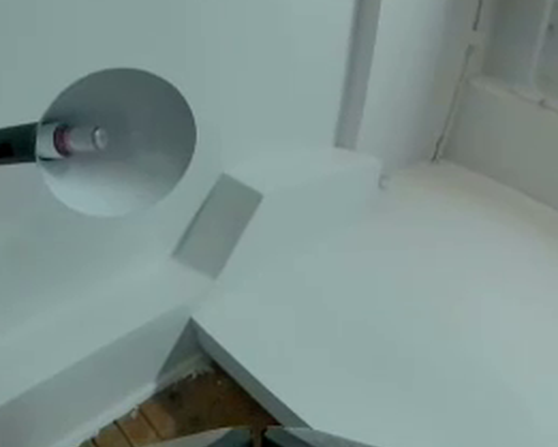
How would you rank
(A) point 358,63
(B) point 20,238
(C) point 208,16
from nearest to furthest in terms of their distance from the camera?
(B) point 20,238
(C) point 208,16
(A) point 358,63

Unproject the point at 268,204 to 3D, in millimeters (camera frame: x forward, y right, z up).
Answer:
(645, -21, 39)

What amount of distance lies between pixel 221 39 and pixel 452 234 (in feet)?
2.774

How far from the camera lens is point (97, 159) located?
29.1 centimetres

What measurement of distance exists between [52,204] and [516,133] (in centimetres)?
179.5

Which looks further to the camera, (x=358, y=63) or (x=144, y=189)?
(x=358, y=63)

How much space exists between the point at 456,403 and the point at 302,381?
27.8cm

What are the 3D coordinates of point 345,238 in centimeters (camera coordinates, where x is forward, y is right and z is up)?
(87.7, 18.1, -3.9)

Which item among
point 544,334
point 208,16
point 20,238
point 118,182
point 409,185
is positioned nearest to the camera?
point 118,182

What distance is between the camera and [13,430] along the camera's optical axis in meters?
0.363

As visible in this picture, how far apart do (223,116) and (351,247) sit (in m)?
0.458

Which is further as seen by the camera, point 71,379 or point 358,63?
point 358,63

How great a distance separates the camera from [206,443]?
0.270 ft

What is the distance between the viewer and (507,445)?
40.0 centimetres

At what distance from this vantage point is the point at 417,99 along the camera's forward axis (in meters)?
1.190

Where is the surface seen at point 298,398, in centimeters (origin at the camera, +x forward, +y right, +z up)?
(47.0, 3.4, -28.1)

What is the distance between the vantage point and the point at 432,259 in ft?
2.738

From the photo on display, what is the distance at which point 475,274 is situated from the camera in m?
0.797

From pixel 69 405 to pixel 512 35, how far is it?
209.3cm

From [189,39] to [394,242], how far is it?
705mm

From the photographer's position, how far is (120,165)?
11.71 inches

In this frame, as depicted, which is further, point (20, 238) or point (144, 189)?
point (20, 238)

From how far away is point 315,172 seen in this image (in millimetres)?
770
